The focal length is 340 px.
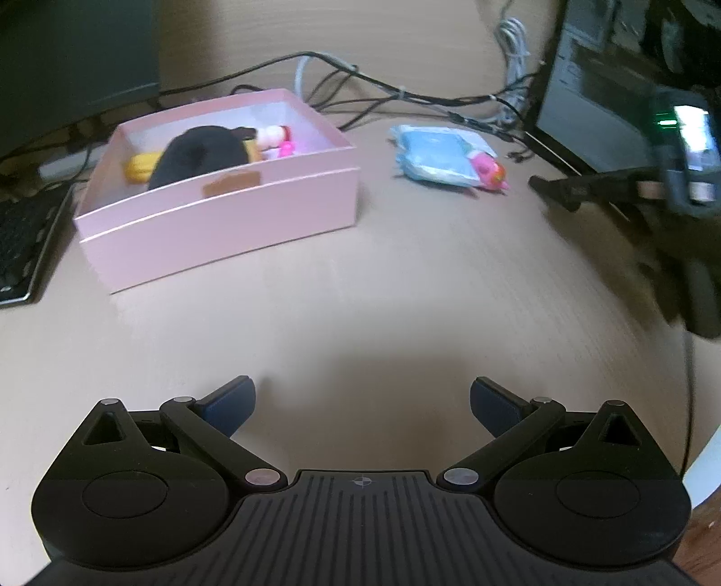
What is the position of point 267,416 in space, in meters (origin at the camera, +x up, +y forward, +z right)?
(-0.058, 0.157, -0.047)

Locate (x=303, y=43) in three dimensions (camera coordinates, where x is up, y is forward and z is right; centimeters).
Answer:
(34.4, 35.3, -7.9)

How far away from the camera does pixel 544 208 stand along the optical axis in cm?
32.5

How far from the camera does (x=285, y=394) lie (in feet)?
0.547

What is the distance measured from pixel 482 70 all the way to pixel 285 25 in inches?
12.24

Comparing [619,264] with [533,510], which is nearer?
[533,510]

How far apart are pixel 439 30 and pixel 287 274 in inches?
17.15

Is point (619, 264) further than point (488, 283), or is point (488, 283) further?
point (619, 264)

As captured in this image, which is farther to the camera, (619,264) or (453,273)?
(619,264)

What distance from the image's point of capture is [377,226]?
10.43 inches

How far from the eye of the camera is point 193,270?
0.217 metres

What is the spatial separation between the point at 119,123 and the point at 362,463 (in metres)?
0.495

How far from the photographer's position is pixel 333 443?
151 mm

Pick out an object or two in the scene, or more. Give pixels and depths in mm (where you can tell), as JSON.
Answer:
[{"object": "black plush", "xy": [198, 155], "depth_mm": 188}, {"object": "blue packet", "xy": [435, 158], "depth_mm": 286}, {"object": "keyboard", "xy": [23, 244]}, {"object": "dark monitor", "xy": [67, 54]}, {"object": "pink box", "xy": [225, 225], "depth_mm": 207}]

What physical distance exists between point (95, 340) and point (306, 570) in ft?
0.699

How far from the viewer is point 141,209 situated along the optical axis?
0.168 m

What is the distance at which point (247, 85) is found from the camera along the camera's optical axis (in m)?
0.345

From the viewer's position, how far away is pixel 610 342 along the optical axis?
0.207 metres
